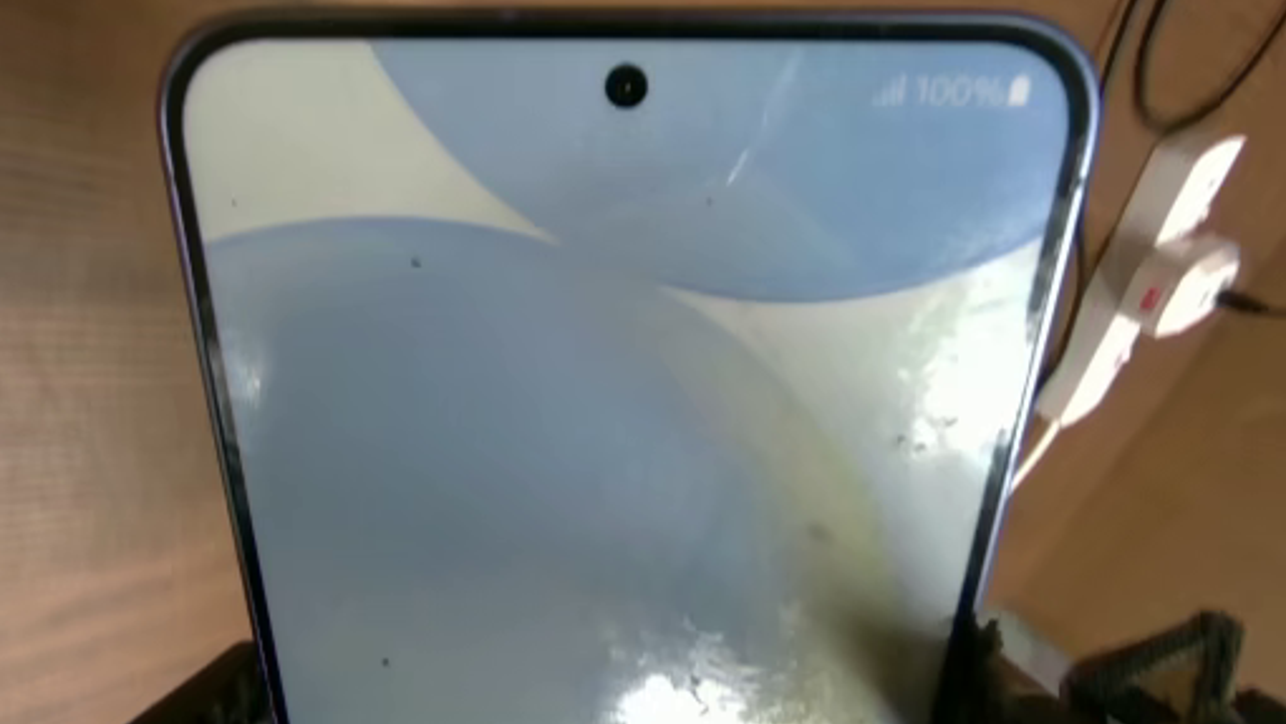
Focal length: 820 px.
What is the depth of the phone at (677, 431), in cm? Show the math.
True span ≈ 7.3 cm
Edge pixels: (215, 431), (1017, 431)
Apparent span = 1017 − 215 = 802 px
Distance = focal length × true span / apparent span = 820 × 7.3 / 802 = 7.5 cm
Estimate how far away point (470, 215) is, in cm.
6.7
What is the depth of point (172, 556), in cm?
23.2
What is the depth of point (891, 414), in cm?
7.4
